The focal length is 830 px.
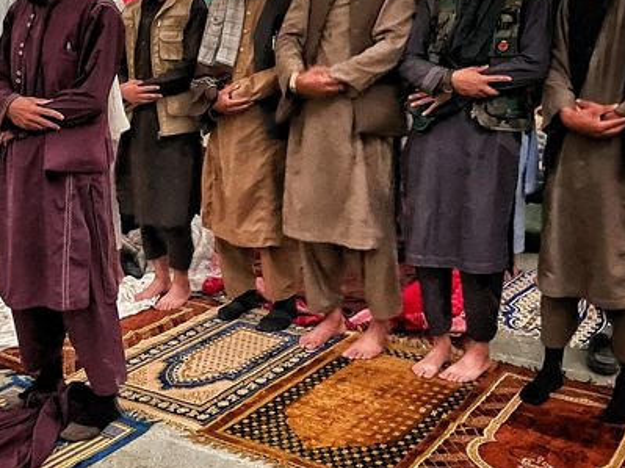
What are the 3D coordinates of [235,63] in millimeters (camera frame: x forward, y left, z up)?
(3455, 322, 717)

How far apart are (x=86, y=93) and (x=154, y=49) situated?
51.0 inches

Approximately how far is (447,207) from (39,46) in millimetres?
1507

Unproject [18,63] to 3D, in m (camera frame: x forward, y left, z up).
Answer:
(2.53, 0.93, 0.54)

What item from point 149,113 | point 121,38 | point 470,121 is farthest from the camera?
point 149,113

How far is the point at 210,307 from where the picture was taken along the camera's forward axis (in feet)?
13.1

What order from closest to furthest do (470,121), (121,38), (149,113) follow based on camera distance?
(121,38), (470,121), (149,113)

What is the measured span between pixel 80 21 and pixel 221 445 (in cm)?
141

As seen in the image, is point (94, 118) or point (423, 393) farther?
point (423, 393)

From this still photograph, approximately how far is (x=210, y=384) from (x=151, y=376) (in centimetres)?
24

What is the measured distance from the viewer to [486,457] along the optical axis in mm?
2690

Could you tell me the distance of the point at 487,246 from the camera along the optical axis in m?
2.98

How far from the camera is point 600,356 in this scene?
11.2ft

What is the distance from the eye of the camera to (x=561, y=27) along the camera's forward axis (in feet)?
9.27

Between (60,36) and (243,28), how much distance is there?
3.70 feet

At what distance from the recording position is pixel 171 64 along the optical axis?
11.9ft

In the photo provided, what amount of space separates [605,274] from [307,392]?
110 cm

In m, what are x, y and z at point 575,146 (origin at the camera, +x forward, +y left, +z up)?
(2.79, -0.84, 0.29)

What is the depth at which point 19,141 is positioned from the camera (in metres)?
2.51

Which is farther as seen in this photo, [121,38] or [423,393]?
[423,393]

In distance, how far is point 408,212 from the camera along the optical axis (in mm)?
3136

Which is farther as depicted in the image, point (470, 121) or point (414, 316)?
point (414, 316)

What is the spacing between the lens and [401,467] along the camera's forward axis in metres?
2.62
